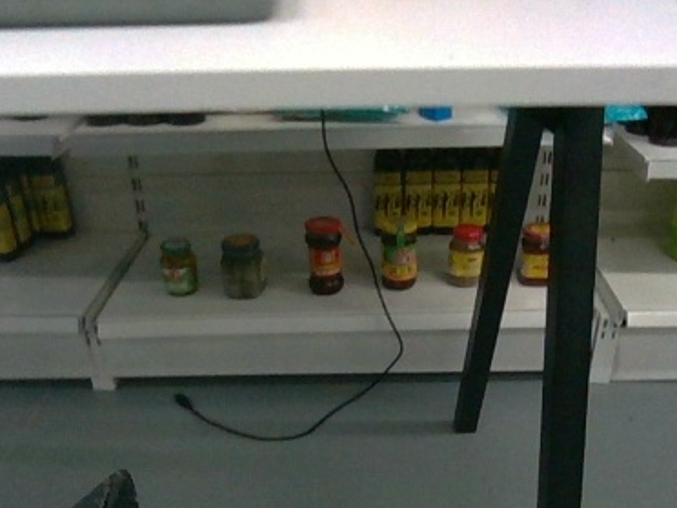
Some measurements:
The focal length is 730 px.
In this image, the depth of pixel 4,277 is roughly 1.47 metres.
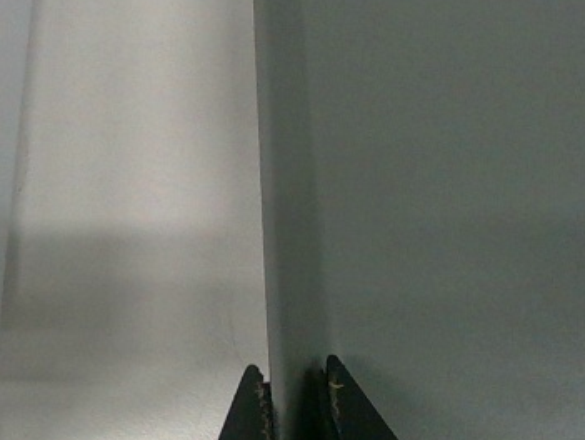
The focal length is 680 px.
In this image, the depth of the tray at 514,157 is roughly 0.12 metres.
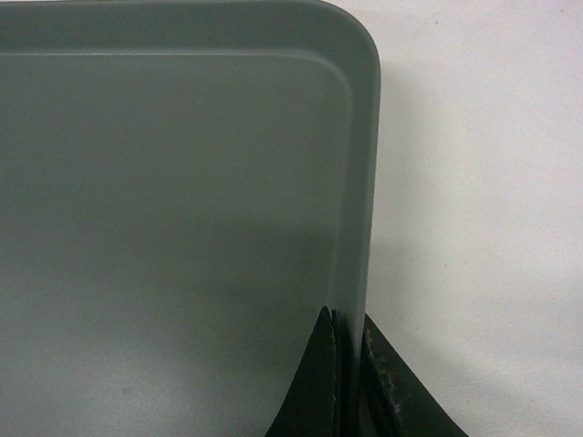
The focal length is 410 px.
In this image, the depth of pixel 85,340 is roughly 0.11 metres.
